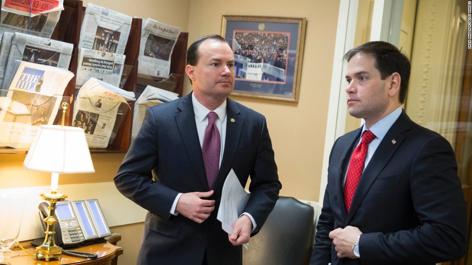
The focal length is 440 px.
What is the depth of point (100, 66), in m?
2.575
